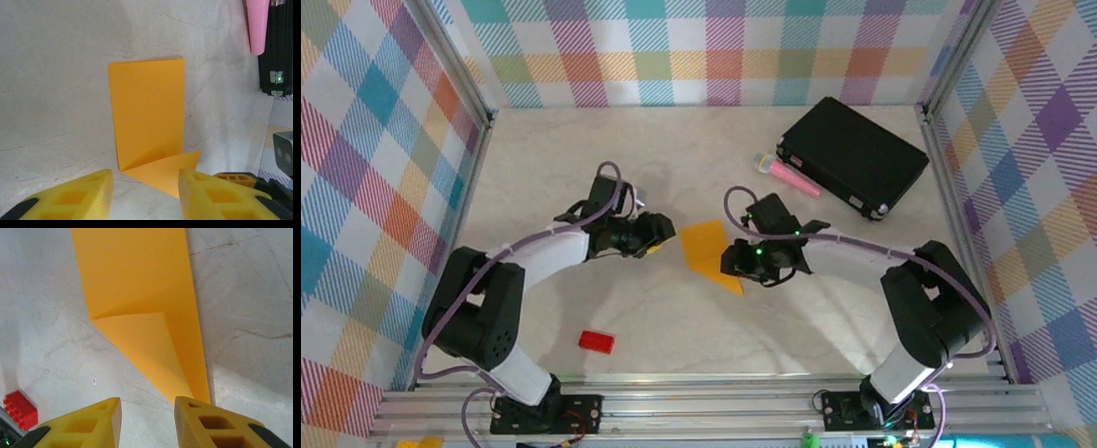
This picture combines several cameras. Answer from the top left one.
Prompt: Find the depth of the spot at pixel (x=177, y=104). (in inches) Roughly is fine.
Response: 9 in.

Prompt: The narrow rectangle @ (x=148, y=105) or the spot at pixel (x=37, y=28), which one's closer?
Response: The spot at pixel (x=37, y=28).

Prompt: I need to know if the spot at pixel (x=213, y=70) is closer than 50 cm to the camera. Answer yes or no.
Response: Yes.

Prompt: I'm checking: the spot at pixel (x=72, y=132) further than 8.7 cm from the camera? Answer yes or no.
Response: Yes.

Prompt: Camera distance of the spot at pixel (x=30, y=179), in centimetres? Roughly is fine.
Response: 12 cm.

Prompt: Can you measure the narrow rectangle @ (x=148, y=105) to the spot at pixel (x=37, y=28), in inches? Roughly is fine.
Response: 4 in.

